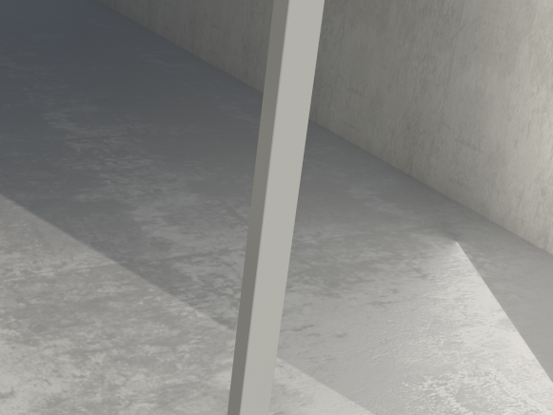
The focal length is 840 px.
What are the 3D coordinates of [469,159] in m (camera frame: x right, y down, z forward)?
(0.97, -0.24, 4.39)

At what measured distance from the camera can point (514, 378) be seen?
2946 millimetres

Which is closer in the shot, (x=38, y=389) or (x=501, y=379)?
(x=38, y=389)

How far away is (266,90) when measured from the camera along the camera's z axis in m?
1.06

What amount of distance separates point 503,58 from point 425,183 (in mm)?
852

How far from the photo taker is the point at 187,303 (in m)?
3.14

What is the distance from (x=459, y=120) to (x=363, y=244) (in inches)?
39.7

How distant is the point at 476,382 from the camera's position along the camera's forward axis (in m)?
2.89

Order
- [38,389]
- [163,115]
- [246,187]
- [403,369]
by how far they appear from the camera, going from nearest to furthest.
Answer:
[38,389] → [403,369] → [246,187] → [163,115]

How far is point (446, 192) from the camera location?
4561 mm

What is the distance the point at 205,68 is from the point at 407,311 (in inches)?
154

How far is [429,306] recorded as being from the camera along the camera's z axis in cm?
336

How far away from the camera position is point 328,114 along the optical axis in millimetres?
5462

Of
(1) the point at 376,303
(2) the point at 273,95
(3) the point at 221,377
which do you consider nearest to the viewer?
(2) the point at 273,95

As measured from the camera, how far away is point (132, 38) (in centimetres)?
752

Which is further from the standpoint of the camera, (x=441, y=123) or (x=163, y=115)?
(x=163, y=115)

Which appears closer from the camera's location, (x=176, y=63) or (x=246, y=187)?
(x=246, y=187)

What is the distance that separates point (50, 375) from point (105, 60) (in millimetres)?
4413

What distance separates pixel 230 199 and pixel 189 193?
206 millimetres

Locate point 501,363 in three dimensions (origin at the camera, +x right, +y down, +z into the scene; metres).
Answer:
(0.78, 0.54, 3.03)

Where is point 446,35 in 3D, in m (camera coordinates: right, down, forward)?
(0.87, -0.89, 4.45)

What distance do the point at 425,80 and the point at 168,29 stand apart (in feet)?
11.7

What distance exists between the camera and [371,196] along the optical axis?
4.43m
